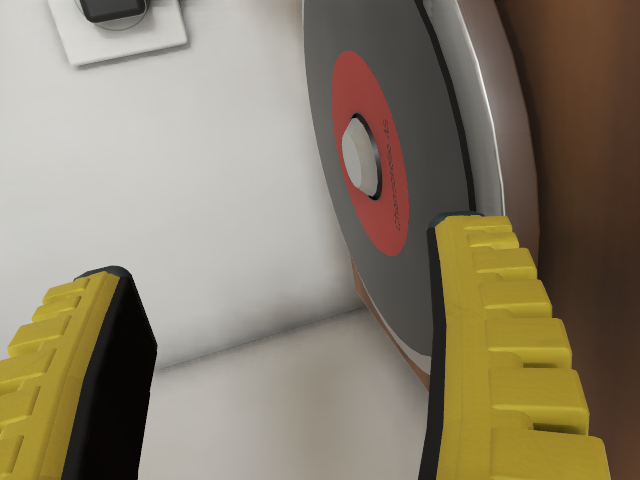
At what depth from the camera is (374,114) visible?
202 mm

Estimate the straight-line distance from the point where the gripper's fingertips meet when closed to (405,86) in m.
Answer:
0.078

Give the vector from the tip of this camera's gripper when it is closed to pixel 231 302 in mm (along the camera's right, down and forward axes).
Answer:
(-71, 43, 346)

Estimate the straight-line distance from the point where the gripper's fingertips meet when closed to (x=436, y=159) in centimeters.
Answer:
6.2

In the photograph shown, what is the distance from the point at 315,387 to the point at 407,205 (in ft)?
0.899

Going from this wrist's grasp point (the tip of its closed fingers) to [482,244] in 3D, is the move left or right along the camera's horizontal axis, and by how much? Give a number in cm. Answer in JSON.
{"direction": "right", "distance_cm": 4.4}

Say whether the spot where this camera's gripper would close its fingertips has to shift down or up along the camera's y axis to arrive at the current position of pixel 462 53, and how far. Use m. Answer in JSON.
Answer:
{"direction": "up", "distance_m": 0.062}

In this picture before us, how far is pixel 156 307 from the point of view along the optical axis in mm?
467

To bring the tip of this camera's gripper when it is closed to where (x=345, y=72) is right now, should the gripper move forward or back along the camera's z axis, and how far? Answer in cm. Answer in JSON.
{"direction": "forward", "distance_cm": 8.3}

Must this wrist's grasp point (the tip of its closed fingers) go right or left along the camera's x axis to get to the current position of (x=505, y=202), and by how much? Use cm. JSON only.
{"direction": "right", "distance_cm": 5.7}

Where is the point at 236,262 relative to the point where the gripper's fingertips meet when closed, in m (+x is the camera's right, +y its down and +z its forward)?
(-0.065, 0.006, 0.332)

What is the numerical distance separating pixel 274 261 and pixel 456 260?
0.377m

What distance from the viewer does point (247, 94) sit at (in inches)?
16.54

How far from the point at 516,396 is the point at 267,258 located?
411 mm

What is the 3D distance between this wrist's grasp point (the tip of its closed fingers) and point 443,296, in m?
0.049

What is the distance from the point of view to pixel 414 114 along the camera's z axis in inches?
6.56

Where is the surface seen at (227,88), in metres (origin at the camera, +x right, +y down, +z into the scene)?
(-0.072, -0.118, 0.414)

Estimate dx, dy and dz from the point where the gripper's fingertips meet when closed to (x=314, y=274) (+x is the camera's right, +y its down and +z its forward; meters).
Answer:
(0.004, 0.018, 0.358)

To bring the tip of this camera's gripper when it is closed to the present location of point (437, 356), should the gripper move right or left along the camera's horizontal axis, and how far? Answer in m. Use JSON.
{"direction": "right", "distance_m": 0.029}

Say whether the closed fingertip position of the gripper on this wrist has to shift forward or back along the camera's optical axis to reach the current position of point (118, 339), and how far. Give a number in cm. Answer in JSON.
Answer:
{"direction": "back", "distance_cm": 2.3}
